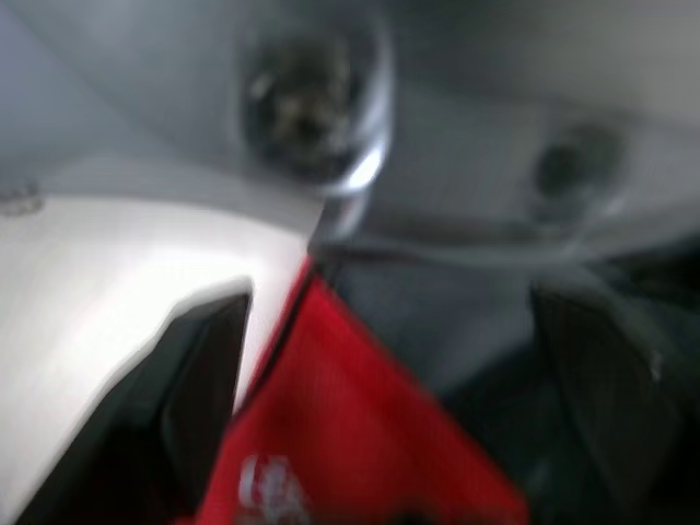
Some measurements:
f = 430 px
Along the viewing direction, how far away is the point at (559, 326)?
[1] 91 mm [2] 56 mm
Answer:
1
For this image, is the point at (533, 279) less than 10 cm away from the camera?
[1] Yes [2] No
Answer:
2
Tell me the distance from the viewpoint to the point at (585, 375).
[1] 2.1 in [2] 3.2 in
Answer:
2
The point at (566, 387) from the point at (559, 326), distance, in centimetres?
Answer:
1.2 cm
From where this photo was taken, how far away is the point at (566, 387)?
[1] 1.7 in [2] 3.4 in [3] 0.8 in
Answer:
2
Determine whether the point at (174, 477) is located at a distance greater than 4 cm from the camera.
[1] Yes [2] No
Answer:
1
